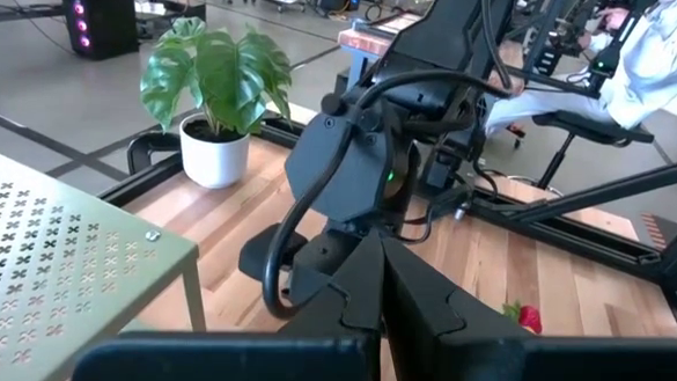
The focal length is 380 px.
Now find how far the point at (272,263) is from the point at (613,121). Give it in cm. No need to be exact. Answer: 184 cm
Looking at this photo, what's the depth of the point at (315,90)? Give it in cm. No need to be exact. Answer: 327 cm
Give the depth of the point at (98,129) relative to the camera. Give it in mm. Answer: 2274 mm
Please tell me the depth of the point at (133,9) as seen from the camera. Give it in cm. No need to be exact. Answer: 324 cm
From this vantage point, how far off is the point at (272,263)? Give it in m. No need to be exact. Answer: 0.21 m
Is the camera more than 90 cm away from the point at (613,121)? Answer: yes
